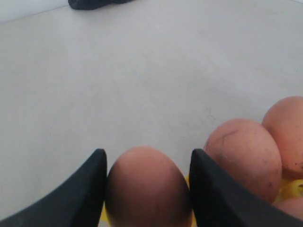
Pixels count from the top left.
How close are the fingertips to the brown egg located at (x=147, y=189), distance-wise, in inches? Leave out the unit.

0.8

